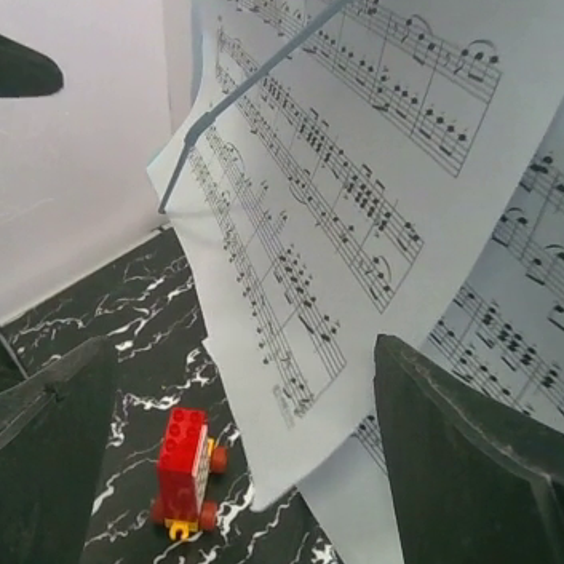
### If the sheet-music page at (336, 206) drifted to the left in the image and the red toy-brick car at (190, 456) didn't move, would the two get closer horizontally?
yes

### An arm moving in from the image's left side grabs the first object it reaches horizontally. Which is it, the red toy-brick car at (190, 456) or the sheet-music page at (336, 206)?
the red toy-brick car

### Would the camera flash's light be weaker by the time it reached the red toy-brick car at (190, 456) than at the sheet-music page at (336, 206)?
yes

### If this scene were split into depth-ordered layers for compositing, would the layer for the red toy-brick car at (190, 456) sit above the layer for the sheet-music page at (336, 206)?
no

